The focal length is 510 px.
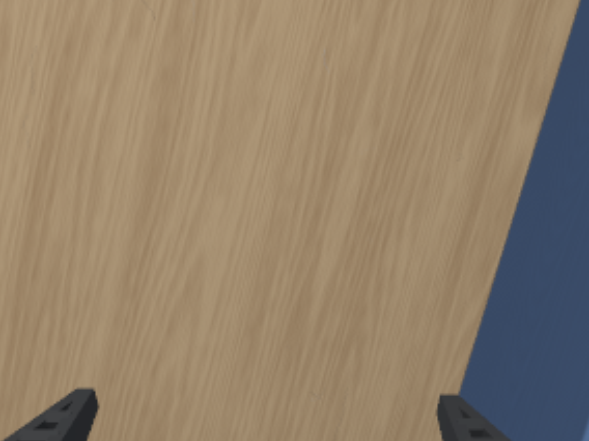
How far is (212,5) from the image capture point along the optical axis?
0.188m

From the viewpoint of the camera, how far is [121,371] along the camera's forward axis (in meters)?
0.194

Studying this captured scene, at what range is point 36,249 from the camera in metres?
0.184

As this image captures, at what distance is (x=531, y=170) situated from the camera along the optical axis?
1.965 ft

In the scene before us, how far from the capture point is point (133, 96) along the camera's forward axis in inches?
7.32

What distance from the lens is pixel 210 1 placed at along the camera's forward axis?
0.617ft

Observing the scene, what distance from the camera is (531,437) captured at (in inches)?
19.19
